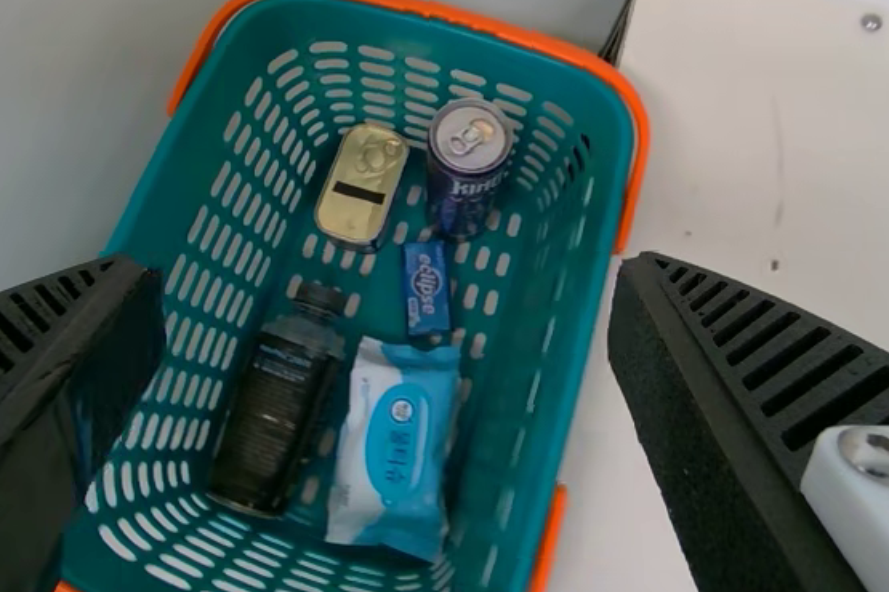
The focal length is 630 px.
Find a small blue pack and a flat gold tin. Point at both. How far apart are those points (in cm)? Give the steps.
Small blue pack: at (425, 287), depth ≈ 50.5 cm
Flat gold tin: at (361, 183), depth ≈ 50.7 cm
Offset in the image plane ≈ 9.9 cm
Depth offset = 50.7 - 50.5 = 0.2 cm
Total distance = √(offset in the image plane² + depth offset²) = √(9.9² + 0.2²) = 9.9 cm
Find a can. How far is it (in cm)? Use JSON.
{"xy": [466, 170], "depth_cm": 40.2}
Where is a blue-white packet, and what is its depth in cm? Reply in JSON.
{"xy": [399, 442], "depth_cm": 43.9}
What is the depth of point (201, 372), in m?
0.443
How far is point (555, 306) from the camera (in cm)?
37.8
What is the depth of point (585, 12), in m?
0.551
